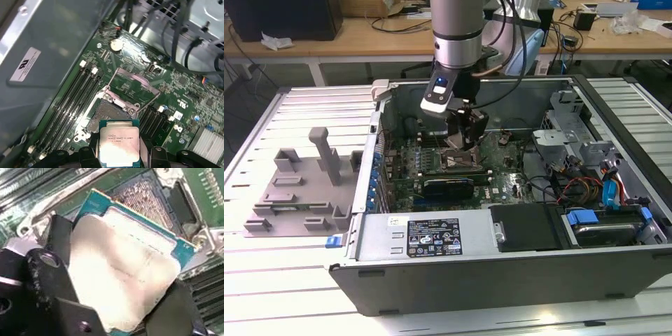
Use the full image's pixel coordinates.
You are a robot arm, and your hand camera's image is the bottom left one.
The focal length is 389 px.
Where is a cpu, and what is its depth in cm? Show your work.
Location: (125, 266)
Edge pixels: (73, 224), (160, 297)
Size in the image = √((160 − 73)² + (297 − 224)²) = 114 px
Physical size ≈ 4.5 cm
Depth = focal length × physical size ÷ size in the image = 389 × 4.5 ÷ 114 = 15.4 cm
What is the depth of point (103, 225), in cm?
13.8
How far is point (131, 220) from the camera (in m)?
0.139
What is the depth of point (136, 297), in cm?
15.4
